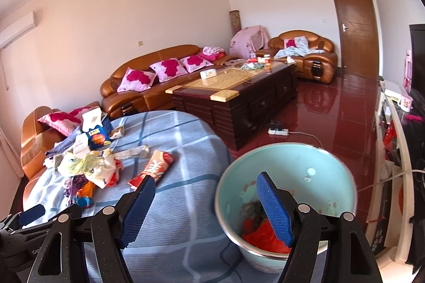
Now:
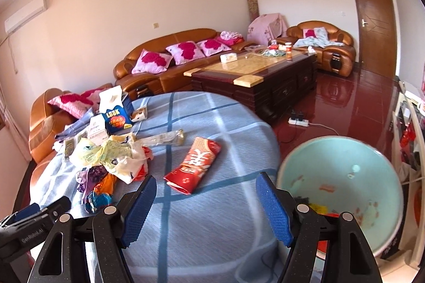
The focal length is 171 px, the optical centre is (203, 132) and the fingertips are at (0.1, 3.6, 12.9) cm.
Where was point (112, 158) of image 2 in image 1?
[91, 168]
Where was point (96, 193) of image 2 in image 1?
[78, 196]
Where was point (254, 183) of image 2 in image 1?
[195, 186]
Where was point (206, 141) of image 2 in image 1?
[162, 153]
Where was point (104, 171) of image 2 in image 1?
[85, 179]
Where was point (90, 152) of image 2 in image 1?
[73, 163]
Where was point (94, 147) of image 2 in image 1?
[77, 159]
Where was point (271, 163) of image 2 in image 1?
[212, 169]
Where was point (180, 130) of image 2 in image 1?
[145, 145]
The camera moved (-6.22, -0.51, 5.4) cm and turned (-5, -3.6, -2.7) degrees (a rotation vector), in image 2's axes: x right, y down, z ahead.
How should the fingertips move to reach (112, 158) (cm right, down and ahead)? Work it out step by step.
Match in image 1: (91, 168)
Lens distortion: too large to triangulate
Depth by eye ≈ 23.8 cm
Right of the camera ≈ -14.3 cm
Down from the camera ≈ 4.1 cm
Offset = (right, down, depth) − fingertips = (-14.3, 4.1, 23.8) − (0.1, 3.6, 12.9) = (-14.4, 0.5, 10.9) cm
If I closed now, would that point be between the fingertips? no
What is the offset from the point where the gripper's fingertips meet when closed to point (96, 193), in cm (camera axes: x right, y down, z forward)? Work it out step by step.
Match in image 1: (78, 196)
Lens distortion: too large to triangulate
Depth by eye ≈ 21.0 cm
Right of the camera ≈ -16.3 cm
Down from the camera ≈ 9.4 cm
Offset = (right, down, depth) − fingertips = (-16.3, 9.4, 21.0) − (0.1, 3.6, 12.9) = (-16.4, 5.8, 8.1) cm
If I closed now, would that point be between the fingertips? no
